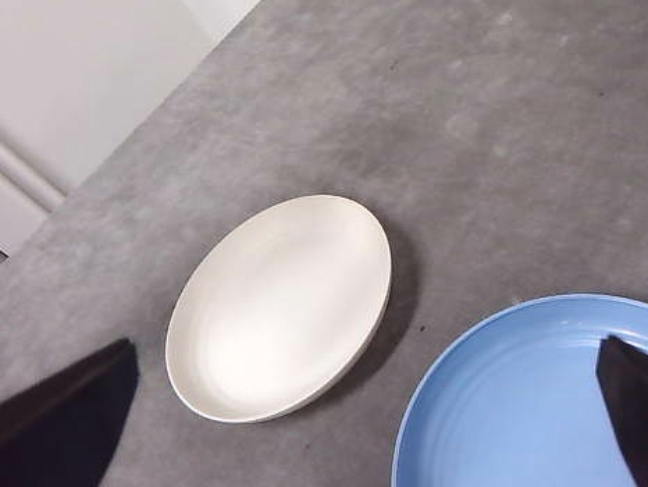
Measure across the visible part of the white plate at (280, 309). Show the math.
True size ≈ 19.4 cm
Opposite edges: (186, 403), (373, 216)
Apparent size = sqrt((373 - 186)^2 + (403 - 216)^2) = 264 px
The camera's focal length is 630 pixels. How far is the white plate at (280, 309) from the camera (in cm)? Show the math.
Depth = focal length * true size / apparent size = 630 * 19.4 / 264 = 46.3 cm
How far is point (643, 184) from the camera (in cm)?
43.2
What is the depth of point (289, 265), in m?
0.527
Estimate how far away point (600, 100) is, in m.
0.498
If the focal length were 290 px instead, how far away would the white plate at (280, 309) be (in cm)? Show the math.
Depth = focal length * true size / apparent size = 290 * 19.4 / 264 = 21.3 cm
